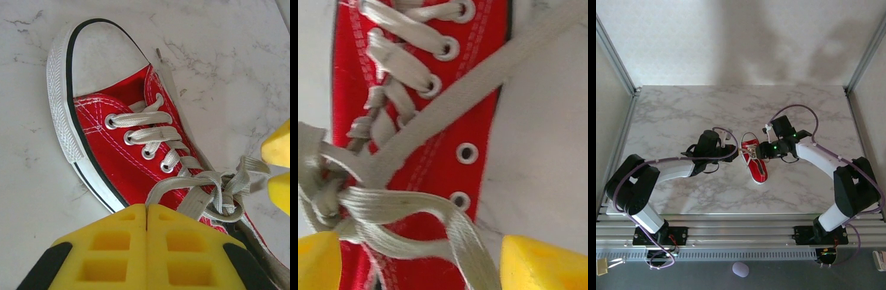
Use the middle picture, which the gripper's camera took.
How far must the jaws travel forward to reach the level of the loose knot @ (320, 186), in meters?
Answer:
Around 0.026 meters forward.
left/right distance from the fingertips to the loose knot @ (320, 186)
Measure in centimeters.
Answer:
Best guess: 3.5 centimeters to the left.
